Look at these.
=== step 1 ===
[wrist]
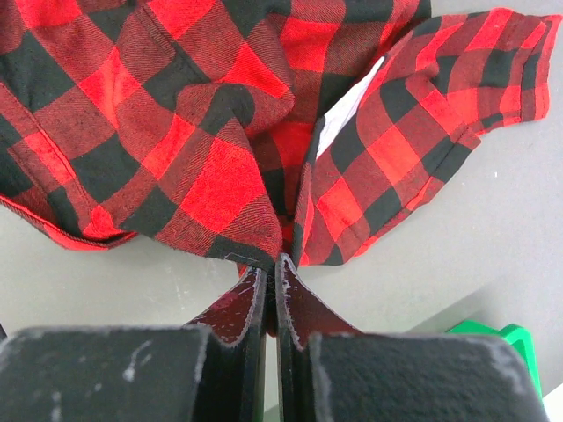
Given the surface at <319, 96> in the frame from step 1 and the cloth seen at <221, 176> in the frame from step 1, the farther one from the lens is the surface at <319, 96> in the frame from step 1.
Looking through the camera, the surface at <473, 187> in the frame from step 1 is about 38 cm away.
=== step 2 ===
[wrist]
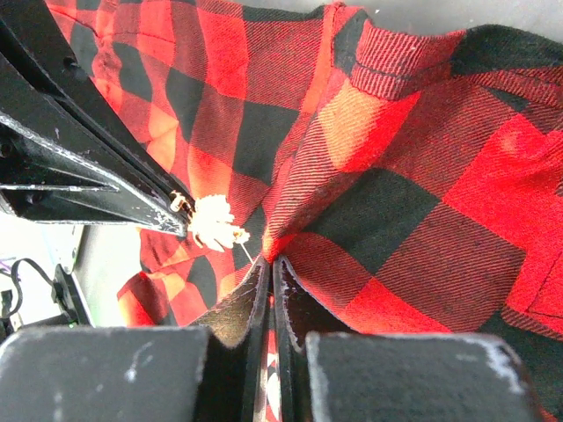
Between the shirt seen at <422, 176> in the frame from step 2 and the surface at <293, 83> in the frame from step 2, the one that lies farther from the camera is the surface at <293, 83> in the frame from step 2.
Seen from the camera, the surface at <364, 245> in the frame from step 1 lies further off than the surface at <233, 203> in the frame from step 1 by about 16 cm.
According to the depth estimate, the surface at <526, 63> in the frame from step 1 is 36 cm from the camera.
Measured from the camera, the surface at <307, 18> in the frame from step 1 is 21 cm away.
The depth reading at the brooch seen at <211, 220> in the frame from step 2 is 16 cm.
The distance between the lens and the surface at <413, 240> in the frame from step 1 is 36 cm.
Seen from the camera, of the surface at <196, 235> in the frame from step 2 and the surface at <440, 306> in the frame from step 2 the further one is the surface at <196, 235> in the frame from step 2.
